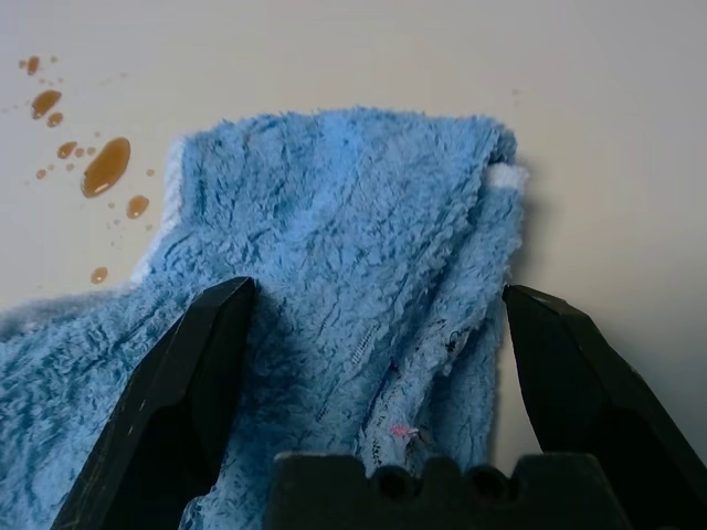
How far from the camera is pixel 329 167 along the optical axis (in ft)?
0.447

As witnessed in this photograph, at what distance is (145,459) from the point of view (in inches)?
2.63

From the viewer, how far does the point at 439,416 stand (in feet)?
0.391

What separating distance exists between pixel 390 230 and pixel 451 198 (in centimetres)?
2.0

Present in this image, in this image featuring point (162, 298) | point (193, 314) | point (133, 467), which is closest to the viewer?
point (133, 467)

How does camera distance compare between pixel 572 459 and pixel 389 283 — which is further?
pixel 389 283

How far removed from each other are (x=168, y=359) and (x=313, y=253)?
5.4 centimetres

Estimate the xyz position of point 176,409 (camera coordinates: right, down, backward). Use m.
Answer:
(-0.028, 0.024, -0.071)

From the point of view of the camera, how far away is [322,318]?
11.6 cm

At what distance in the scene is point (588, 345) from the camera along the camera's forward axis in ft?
0.293

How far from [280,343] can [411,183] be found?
60mm

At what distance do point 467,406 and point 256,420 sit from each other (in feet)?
0.187

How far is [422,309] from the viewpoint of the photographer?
117 millimetres

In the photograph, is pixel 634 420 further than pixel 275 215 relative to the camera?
No

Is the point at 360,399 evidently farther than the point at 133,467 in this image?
Yes

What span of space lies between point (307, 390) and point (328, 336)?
0.049ft

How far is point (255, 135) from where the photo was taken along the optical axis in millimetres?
143

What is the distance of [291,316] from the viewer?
11.7 cm

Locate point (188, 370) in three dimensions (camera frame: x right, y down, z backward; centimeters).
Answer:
(-2.8, 1.9, -7.7)

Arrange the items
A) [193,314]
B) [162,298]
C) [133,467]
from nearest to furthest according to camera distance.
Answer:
[133,467] < [193,314] < [162,298]

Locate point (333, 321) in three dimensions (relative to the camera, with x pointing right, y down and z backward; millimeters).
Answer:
(-4, 15, -115)

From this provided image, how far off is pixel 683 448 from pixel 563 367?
25 mm

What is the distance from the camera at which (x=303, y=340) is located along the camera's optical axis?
4.53 inches
